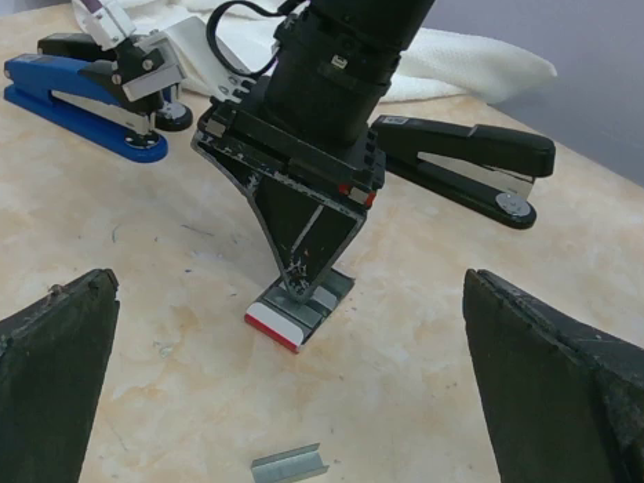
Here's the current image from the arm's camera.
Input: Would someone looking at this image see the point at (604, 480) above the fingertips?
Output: no
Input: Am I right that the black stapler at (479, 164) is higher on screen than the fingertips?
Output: yes
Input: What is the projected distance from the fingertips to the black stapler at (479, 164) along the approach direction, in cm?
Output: 25.0
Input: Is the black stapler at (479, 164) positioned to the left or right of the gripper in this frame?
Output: right
